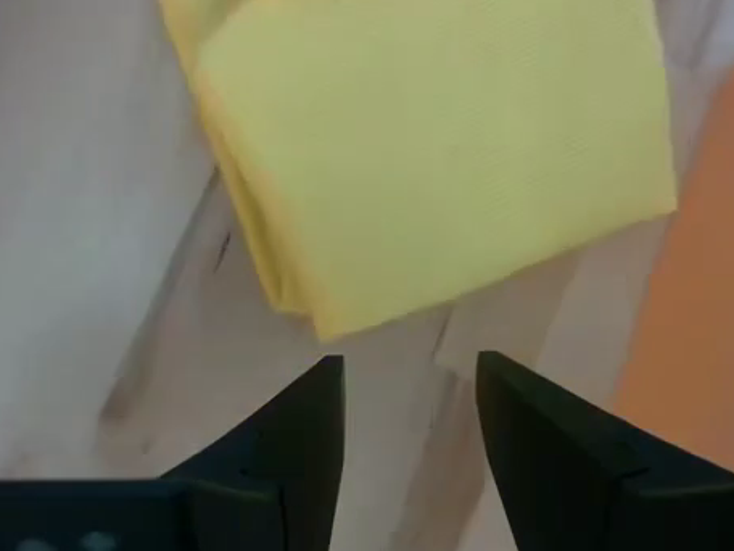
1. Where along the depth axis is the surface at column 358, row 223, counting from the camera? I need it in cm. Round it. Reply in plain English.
Roughly 16 cm.
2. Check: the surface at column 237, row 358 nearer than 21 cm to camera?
yes
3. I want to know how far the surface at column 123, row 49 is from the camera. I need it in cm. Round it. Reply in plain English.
The depth is 16 cm.
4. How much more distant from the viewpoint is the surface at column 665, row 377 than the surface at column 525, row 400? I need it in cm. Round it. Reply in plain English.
Around 11 cm deeper.
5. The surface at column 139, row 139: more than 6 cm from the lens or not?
yes
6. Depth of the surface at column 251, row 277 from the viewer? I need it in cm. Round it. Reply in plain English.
It's roughly 17 cm from the lens.
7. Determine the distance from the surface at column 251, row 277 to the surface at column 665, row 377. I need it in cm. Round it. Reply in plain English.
Approximately 15 cm.
